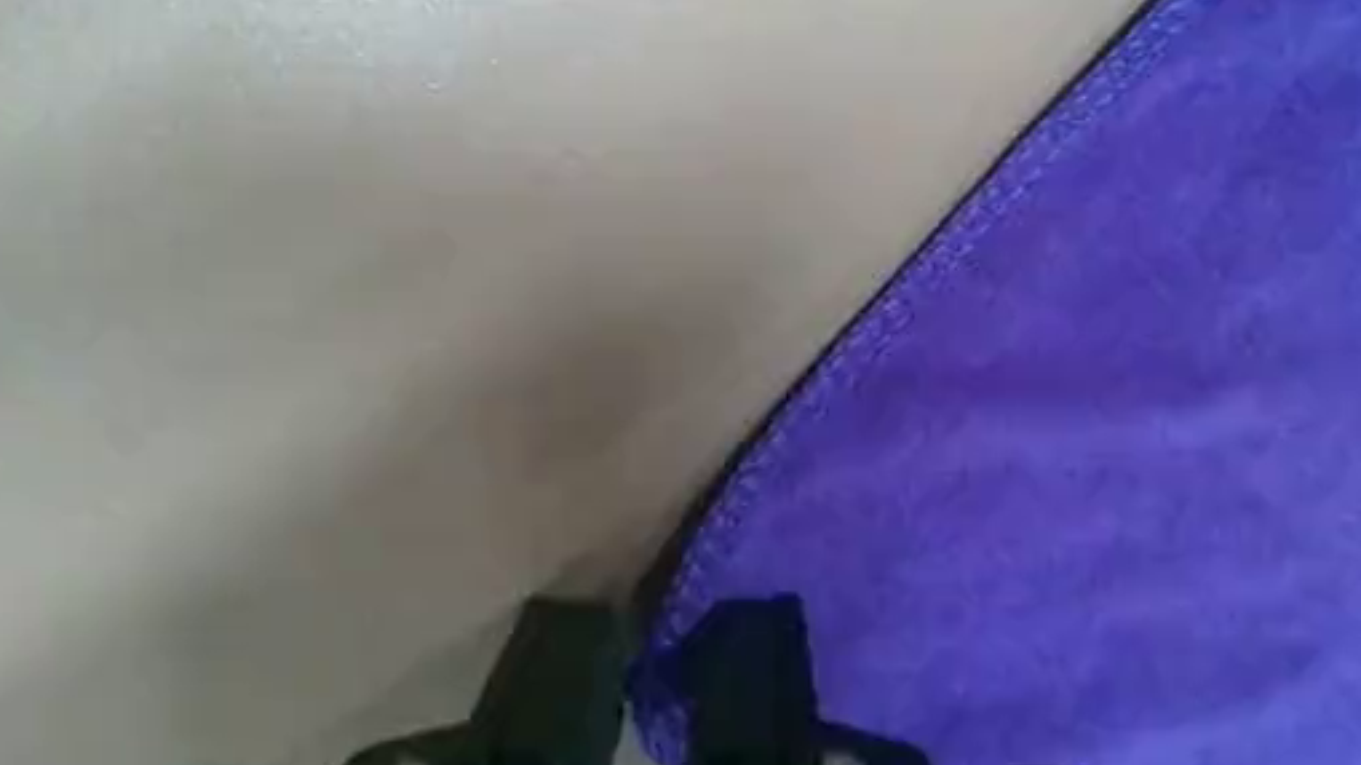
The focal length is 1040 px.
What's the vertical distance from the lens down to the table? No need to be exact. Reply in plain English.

The camera is 16 cm above the table.

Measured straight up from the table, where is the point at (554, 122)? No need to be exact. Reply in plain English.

The point at (554, 122) is 0 cm above the table.

